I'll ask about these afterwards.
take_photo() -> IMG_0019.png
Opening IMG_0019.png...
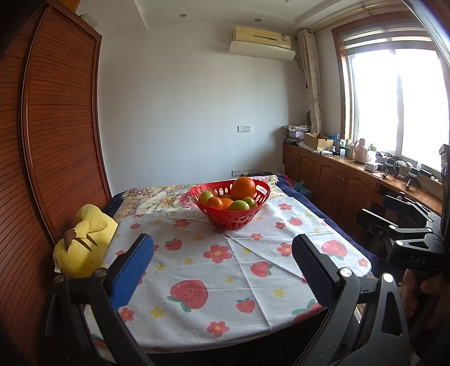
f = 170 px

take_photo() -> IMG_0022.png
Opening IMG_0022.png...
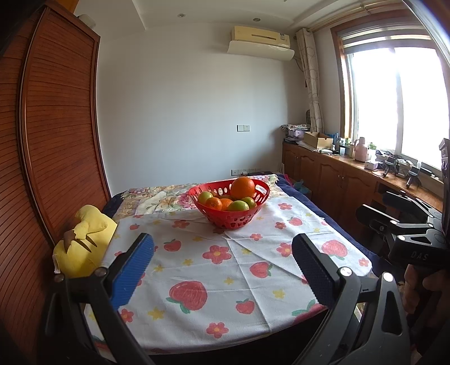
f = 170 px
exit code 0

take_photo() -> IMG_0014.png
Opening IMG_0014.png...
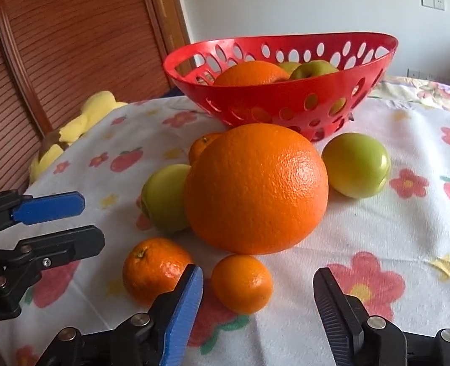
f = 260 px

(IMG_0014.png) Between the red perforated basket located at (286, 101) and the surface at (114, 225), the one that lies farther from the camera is the surface at (114, 225).
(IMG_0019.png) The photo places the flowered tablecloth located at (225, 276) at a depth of 33.8 centimetres.
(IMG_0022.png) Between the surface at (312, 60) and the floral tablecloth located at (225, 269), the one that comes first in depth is the floral tablecloth located at (225, 269).
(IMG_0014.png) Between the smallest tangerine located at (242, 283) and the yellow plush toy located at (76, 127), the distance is 67.7 centimetres.
